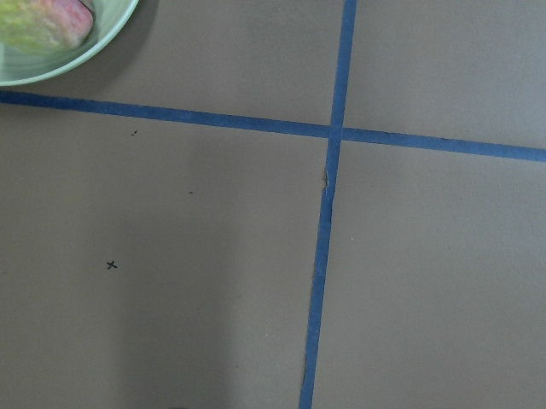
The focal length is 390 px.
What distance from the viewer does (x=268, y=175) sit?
1.039 feet

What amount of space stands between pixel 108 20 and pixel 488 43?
29.9 cm

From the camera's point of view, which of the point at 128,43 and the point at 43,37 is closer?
the point at 43,37

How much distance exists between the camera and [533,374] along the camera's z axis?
12.67 inches

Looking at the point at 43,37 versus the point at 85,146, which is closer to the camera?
the point at 43,37

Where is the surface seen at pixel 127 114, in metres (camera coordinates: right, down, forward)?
(-0.117, -0.071, 0.314)

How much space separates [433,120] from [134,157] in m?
0.242

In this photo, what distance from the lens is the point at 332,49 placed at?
1.038 ft

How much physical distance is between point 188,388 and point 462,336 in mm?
227

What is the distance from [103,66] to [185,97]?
0.228 feet

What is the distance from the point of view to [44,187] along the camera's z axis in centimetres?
31.4

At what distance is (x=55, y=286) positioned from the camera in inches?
12.40

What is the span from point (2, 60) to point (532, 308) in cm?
45.9

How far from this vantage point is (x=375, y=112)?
0.317m

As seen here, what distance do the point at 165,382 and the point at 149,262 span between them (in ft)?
0.321

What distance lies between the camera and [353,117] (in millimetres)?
317

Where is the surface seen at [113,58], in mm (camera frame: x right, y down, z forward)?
(-127, -115, 314)

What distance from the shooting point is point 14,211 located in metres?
0.314

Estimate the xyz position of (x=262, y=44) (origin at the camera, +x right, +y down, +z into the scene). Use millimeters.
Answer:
(-9, -127, 315)

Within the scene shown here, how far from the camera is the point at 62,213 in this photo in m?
0.314

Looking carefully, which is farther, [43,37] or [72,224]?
[72,224]
